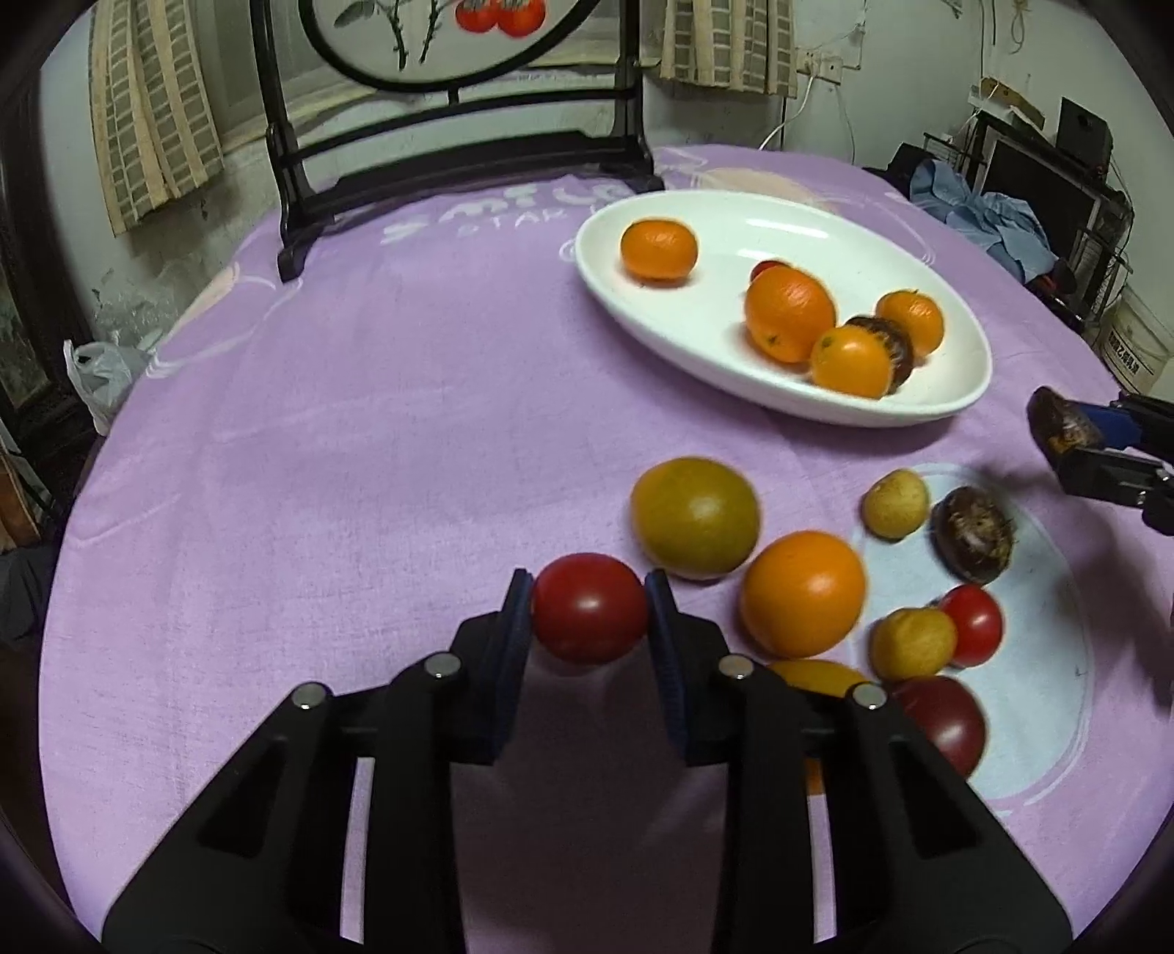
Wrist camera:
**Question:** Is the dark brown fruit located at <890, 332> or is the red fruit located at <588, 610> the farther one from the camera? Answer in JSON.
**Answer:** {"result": "dark brown fruit"}

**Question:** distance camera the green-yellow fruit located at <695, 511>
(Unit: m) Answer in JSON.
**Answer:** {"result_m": 0.120}

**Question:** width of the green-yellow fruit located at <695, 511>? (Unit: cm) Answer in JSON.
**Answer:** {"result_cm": 3.8}

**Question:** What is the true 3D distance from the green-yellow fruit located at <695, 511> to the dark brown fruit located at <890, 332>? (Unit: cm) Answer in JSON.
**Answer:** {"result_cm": 15.1}

